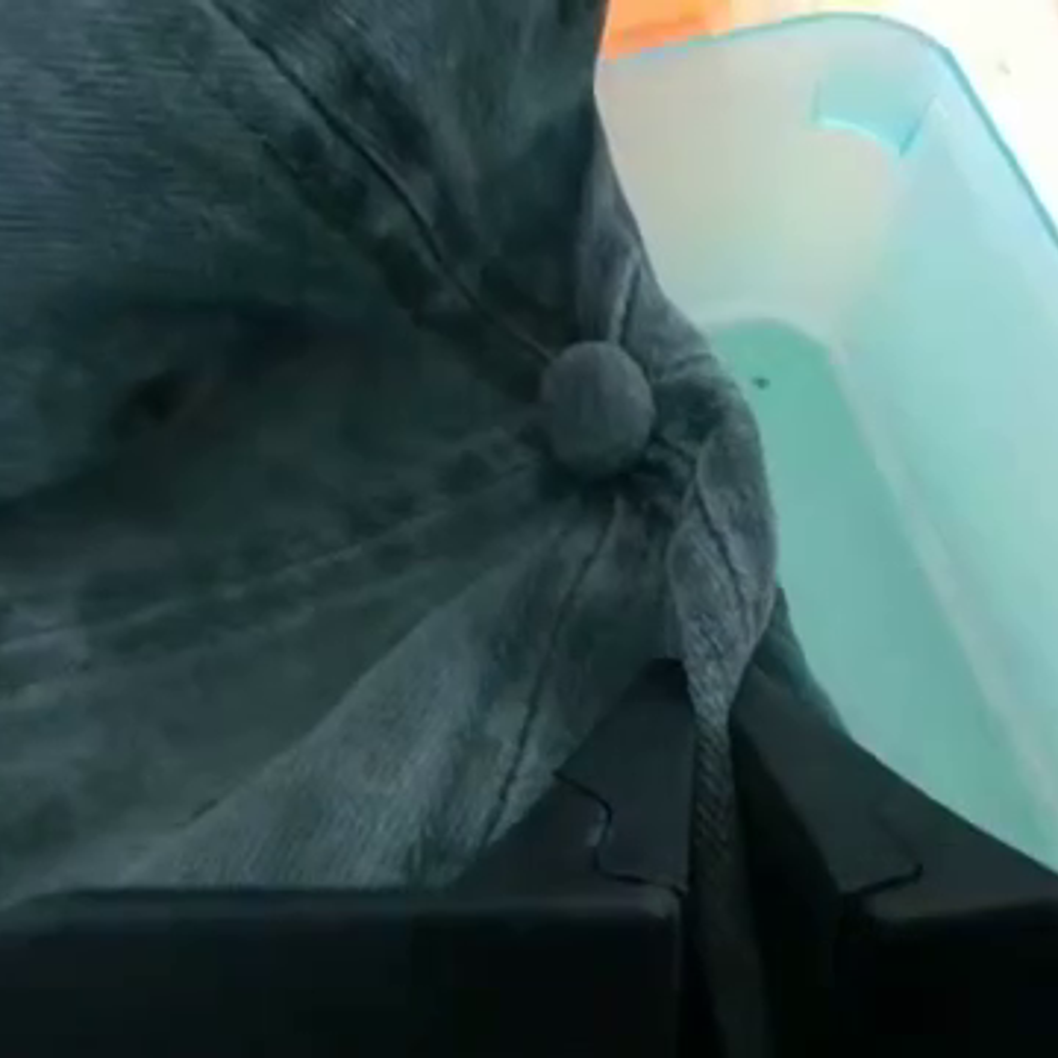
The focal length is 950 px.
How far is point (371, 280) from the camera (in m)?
0.113
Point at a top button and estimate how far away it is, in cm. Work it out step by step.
Position in the image: (598, 392)
Edges: (598, 342), (598, 477)
Span in the image = 477 - 342 = 135 px
Actual span: about 1.6 cm
Distance = focal length * actual span / span in the image = 950 * 1.6 / 135 = 11.3 cm
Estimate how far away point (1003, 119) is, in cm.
24.2
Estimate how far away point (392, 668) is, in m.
0.107
